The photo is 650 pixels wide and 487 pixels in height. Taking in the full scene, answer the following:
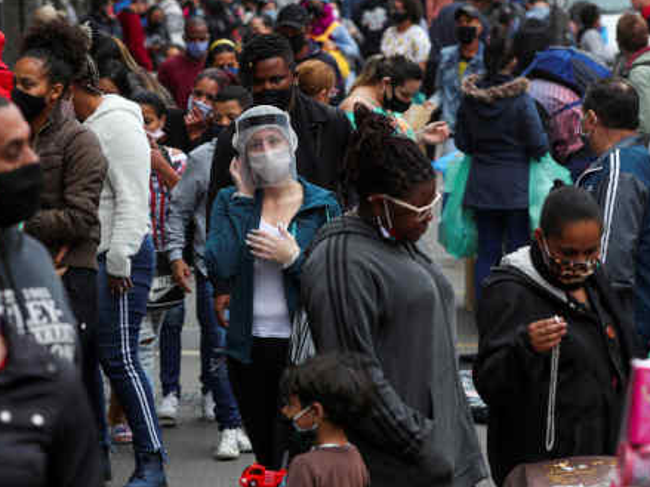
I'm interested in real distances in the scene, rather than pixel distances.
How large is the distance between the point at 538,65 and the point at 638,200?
24.6ft

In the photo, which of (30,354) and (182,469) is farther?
(182,469)

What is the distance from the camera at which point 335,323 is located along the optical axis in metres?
8.13

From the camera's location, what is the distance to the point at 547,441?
347 inches

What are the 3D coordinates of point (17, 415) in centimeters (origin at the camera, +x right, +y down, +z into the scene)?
(-62, 34, 553)

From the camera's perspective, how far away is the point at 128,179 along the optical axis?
1174 centimetres

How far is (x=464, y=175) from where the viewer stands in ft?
61.1

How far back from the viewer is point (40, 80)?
1050cm

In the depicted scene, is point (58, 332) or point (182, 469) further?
point (182, 469)

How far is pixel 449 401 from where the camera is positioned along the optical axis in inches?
332

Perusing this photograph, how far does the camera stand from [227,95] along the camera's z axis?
614 inches

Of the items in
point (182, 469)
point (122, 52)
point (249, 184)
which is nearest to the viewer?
point (249, 184)

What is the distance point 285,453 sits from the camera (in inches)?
351

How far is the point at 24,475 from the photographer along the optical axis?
553cm

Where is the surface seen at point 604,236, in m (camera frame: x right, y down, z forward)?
(1.22, -0.03, 12.08)

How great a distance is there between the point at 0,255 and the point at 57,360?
1.80ft

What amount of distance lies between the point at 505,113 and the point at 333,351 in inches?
388

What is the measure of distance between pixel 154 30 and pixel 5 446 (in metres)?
34.0

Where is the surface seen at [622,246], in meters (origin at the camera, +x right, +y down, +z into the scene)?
(1.30, 0.01, 12.09)

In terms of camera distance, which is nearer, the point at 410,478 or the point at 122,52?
the point at 410,478

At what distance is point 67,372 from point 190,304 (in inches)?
650

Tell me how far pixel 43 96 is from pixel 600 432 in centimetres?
280

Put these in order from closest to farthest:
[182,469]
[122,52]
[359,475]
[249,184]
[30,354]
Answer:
[30,354] < [359,475] < [249,184] < [182,469] < [122,52]
